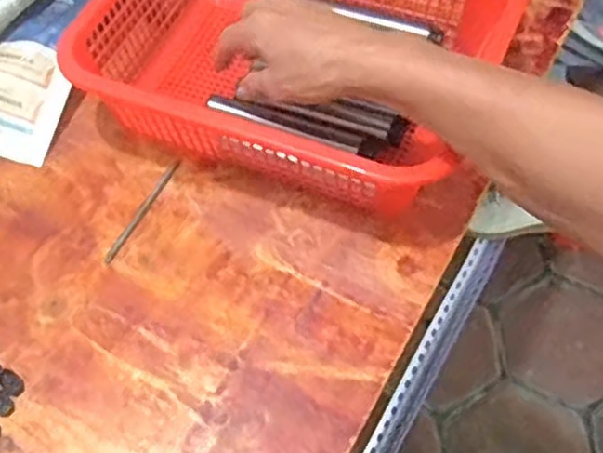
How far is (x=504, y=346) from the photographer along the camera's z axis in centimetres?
116.5

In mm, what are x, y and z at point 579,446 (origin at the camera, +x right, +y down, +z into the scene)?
(428, 344, 1099)

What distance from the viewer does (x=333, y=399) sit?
1.615 feet

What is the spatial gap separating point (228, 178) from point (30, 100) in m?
0.199

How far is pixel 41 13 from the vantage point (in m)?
0.660

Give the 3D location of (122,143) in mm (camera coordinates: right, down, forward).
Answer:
(-163, -74, 618)

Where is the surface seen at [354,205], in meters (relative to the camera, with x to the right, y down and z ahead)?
(0.042, -0.017, 0.575)

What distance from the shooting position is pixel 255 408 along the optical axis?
0.489 metres

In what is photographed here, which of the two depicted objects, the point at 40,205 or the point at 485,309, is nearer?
the point at 40,205

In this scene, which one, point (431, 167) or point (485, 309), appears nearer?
point (431, 167)

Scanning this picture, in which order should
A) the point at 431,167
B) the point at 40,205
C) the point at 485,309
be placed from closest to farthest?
the point at 431,167 < the point at 40,205 < the point at 485,309

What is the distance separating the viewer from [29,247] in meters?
0.561

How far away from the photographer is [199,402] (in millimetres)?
491

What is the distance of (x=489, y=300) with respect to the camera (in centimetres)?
119.0

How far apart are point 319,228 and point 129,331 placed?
173mm

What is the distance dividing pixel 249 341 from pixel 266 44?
221 mm

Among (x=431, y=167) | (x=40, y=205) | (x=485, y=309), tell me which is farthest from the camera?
(x=485, y=309)

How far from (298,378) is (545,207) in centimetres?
20.3

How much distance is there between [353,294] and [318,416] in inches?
3.98

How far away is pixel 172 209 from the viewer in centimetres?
58.2

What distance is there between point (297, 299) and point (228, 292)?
55mm

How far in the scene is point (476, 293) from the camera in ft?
3.896
